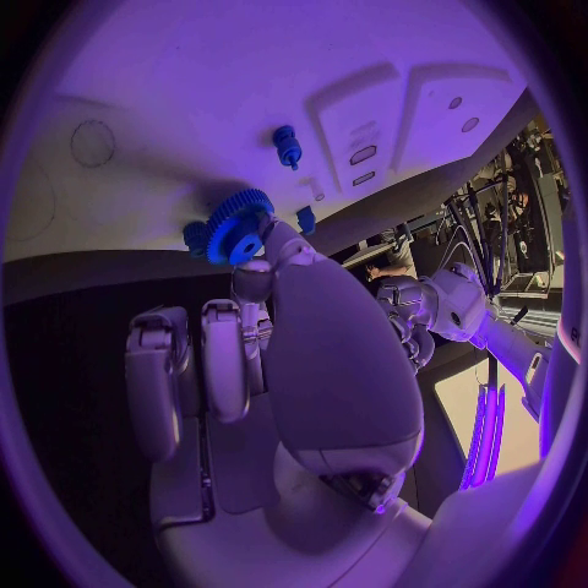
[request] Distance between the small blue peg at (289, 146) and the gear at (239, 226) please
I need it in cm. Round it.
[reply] 5
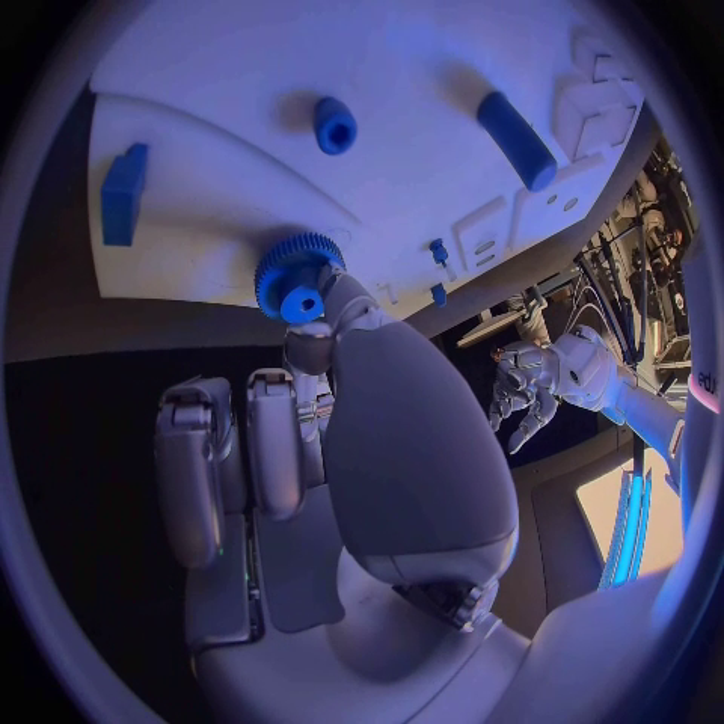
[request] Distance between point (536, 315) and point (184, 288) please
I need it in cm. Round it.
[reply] 180
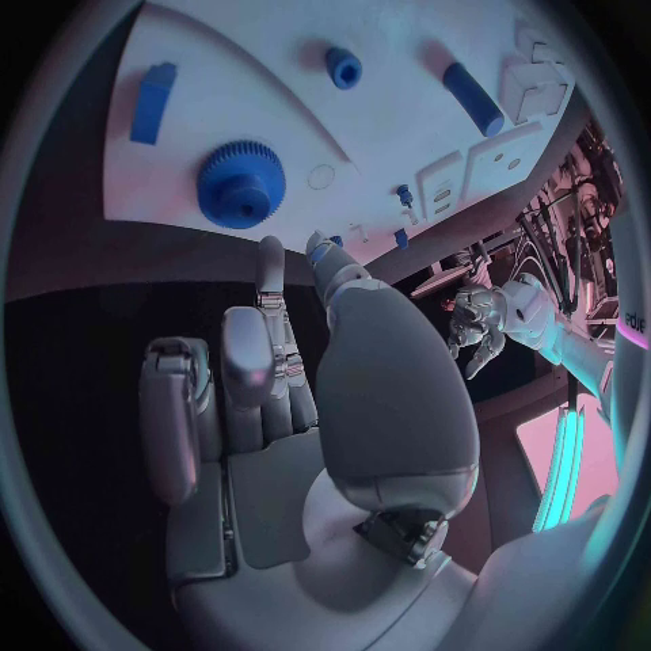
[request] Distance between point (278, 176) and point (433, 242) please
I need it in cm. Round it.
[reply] 40
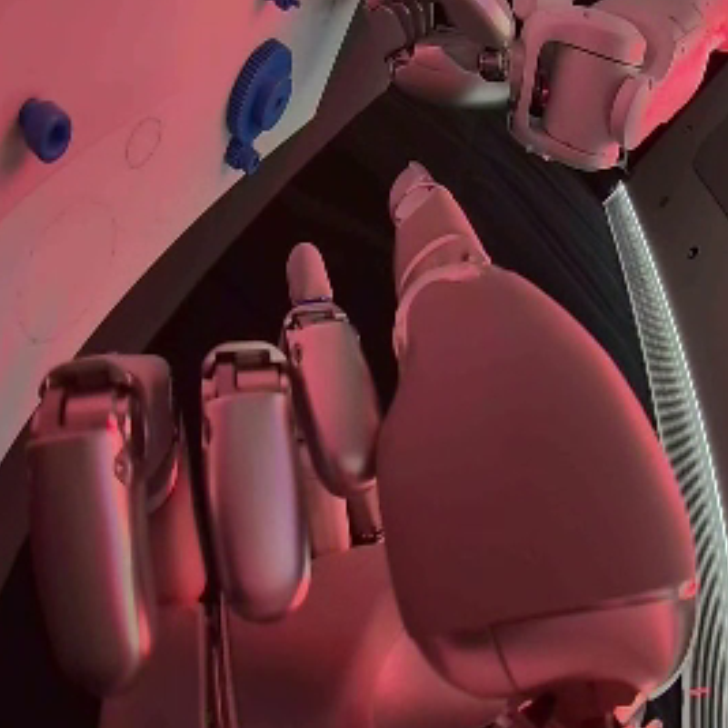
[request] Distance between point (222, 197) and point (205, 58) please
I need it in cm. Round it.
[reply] 14
